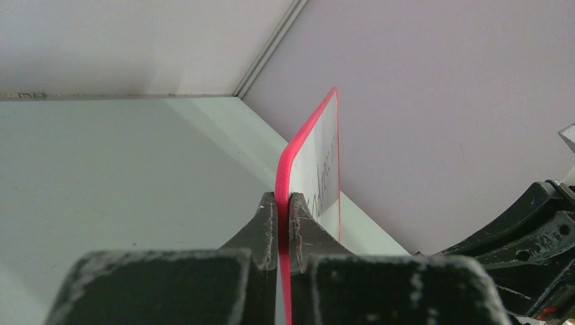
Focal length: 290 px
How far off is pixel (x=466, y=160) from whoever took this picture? 736 millimeters
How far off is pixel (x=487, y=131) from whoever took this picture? 707 millimeters
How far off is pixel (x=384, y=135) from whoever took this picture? 794 millimeters
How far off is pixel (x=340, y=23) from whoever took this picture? 774 millimeters
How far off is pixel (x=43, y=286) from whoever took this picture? 248 millimeters
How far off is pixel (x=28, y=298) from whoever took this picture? 236 millimeters
